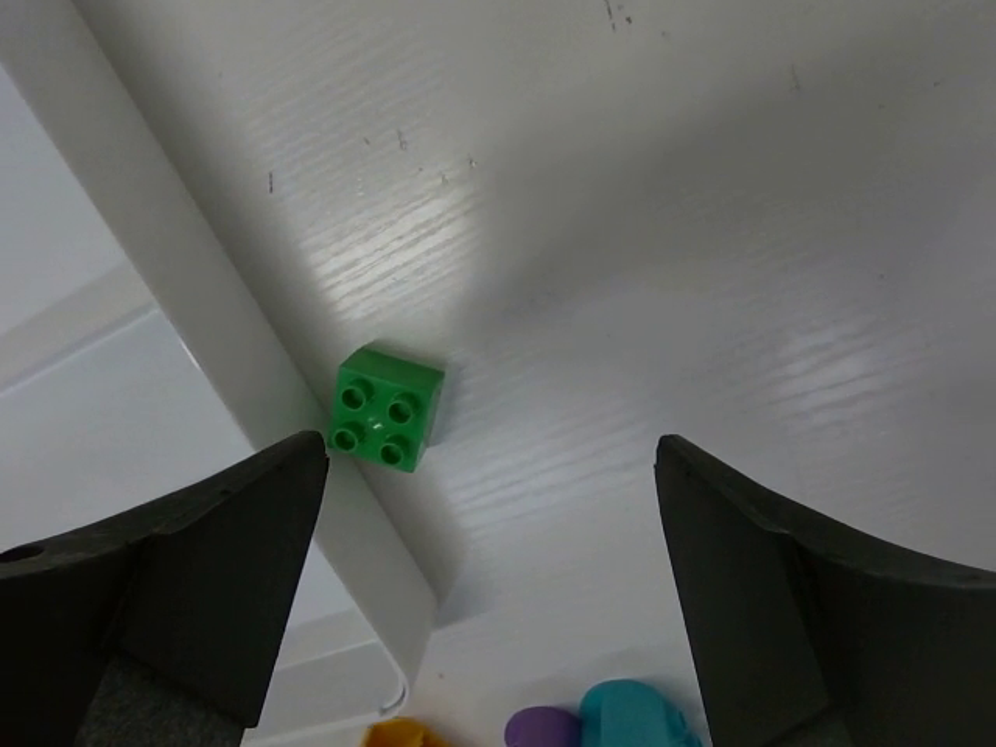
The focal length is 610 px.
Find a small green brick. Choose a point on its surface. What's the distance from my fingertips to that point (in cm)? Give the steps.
Where the fingertips would meet: pixel (487, 447), depth: about 14.9 cm
Small green brick: pixel (385, 403), depth: about 19.9 cm
Forward = object depth - fingertip depth = 19.9 - 14.9 = 5.0 cm
Right of the fingertips: about -3.5 cm
Down from the fingertips: about -0.8 cm
Total distance = sqrt(forward^2 + right^2 + down^2) = sqrt(5.0^2 + (-3.5)^2 + (-0.8)^2) = 6.2 cm
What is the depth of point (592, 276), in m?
0.192
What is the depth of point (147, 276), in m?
0.168
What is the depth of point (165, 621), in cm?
8.2
